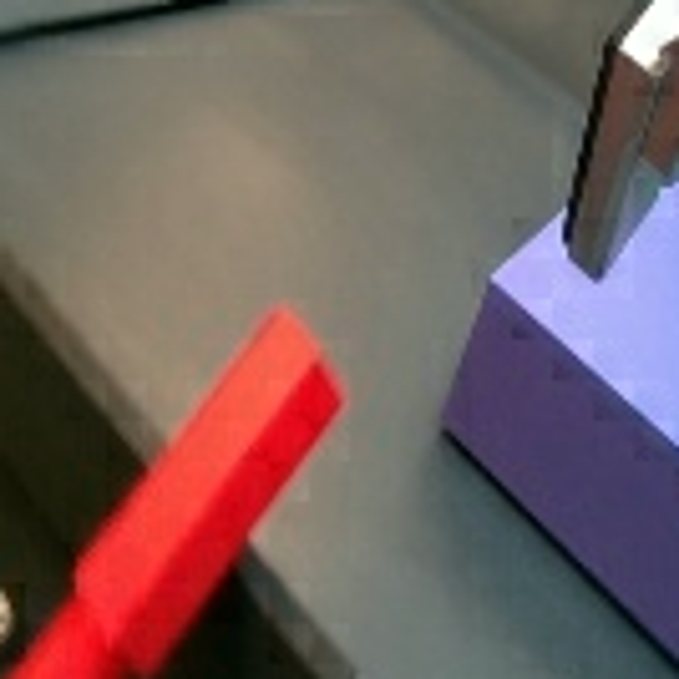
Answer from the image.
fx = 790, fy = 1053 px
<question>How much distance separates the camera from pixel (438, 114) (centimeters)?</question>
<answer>44.8 cm or so.</answer>
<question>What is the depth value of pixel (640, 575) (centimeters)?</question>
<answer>Estimated at 25.3 cm.</answer>
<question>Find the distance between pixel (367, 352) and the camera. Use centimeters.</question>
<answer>The camera is 30.3 cm from pixel (367, 352).</answer>
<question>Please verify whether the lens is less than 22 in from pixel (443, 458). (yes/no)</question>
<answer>yes</answer>
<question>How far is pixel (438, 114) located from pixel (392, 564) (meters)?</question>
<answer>The distance is about 0.253 m.</answer>
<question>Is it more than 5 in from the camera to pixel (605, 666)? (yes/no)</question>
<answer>yes</answer>
